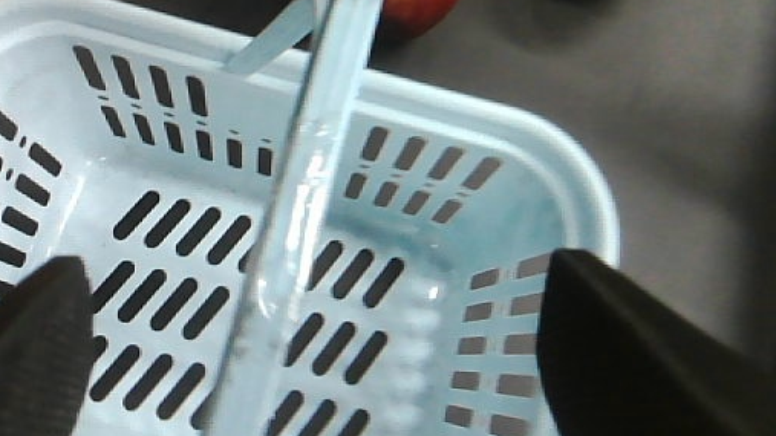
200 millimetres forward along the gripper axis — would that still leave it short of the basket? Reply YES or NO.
YES.

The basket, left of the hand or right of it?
I'd say left.

